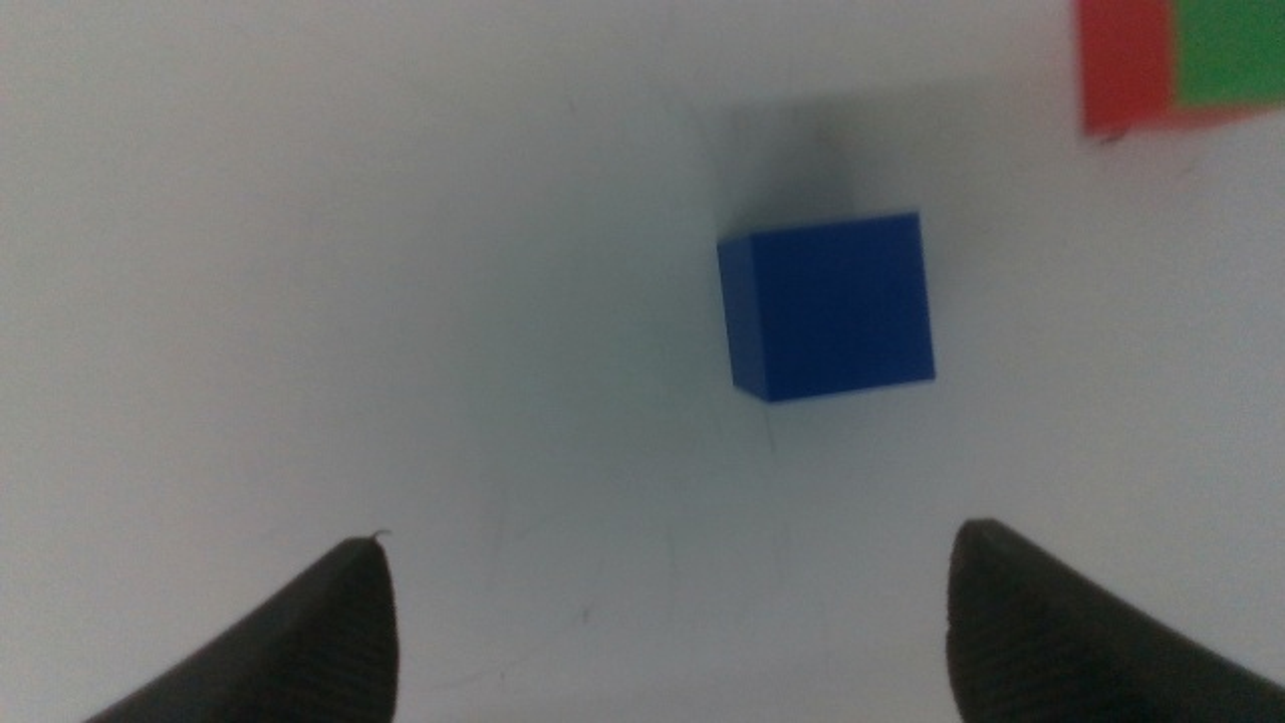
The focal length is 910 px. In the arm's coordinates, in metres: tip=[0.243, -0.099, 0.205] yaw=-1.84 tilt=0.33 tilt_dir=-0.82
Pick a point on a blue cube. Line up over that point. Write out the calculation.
Blue cube: pixel (824, 282)
Going straight down, the gripper lands at: (560, 409)
Gap right in the picture ≈ 0.072 m
Gap up in the picture ≈ 0.040 m
Picture right, in the arm's axes = (cos(yaw), sin(yaw)) = (cos(-1.84), sin(-1.84)) = (-0.266, -0.964)
Picture up, in the arm's axes = (-sin(yaw), cos(yaw)) = (0.964, -0.266)
Move = gap right × picture right + gap up × picture up = 0.072 × (-0.266, -0.964) + 0.040 × (0.964, -0.266) = (0.019, -0.080) m
Target = tip + move = (0.243, -0.099) + (0.019, -0.080) = (0.262, -0.179) m
Distance to move = √(0.019² + (-0.080)²) = 0.082 m
Lined up before the move (within 0.02 m)? 0.082 ≥ 0.02, so no
